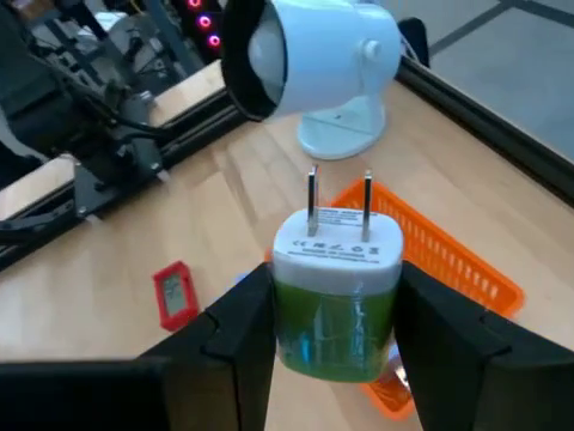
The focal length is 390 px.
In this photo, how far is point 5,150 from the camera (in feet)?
6.939

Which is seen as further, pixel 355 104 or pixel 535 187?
pixel 355 104

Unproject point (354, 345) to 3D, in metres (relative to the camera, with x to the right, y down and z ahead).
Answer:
(0.016, 0.030, 0.089)

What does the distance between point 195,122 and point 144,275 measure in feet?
0.750

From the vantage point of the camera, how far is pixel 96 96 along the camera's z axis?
0.450m

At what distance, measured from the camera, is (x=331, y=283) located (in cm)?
8.4

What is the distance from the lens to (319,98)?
346 millimetres

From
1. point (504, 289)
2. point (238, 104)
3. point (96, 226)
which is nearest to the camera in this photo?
point (504, 289)

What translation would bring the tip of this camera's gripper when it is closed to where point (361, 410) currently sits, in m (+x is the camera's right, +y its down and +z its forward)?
(0.039, 0.122, 0.169)

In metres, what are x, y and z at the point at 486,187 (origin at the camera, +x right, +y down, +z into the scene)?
(0.180, -0.025, 0.343)

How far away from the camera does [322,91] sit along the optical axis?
0.339m

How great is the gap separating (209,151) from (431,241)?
326 millimetres

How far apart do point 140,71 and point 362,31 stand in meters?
2.275

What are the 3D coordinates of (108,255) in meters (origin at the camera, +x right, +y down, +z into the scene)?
(-0.212, 0.048, 0.469)

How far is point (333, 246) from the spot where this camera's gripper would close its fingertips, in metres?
0.023

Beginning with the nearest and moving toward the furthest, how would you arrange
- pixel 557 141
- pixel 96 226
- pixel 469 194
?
pixel 469 194
pixel 96 226
pixel 557 141

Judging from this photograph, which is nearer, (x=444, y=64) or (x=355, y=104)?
(x=355, y=104)

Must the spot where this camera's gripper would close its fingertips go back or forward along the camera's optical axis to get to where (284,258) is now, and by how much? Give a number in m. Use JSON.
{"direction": "back", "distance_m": 0.022}

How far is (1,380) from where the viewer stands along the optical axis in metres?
0.036

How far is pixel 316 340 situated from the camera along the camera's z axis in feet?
0.298

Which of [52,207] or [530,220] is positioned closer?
[530,220]

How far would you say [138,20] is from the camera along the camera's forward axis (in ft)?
8.706

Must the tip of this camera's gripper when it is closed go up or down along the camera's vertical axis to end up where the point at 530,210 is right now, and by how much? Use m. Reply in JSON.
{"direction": "up", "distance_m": 0.022}

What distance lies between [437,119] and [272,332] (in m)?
0.382

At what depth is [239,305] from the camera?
0.077m

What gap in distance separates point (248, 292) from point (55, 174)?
0.638 meters

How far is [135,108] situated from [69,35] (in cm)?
258.9
